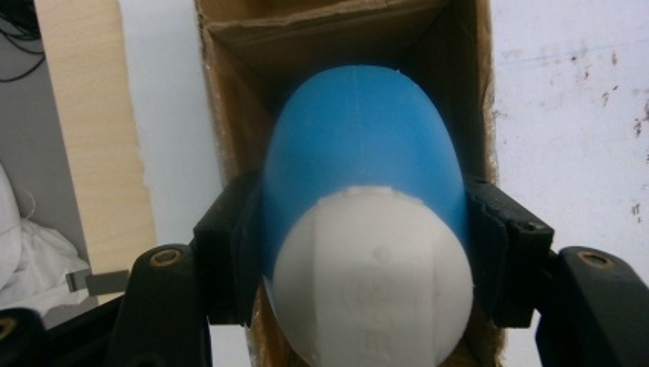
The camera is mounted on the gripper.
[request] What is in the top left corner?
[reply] Black cables
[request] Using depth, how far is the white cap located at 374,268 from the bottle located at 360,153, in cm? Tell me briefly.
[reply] It's about 2.9 centimetres.
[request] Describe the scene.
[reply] A black two-fingered gripper is holding a smooth, rounded blue and white item over an open cardboard container. The container rests on a white surface, with a strip of light wood to the left. Black cables and some white material are visible on the grey floor at the far left.
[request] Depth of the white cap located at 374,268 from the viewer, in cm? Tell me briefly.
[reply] The camera is 6.0 centimetres from the white cap located at 374,268.
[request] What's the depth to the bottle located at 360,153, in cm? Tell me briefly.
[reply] 7.8 centimetres, roughly.
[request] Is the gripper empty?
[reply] No, it's holding something.
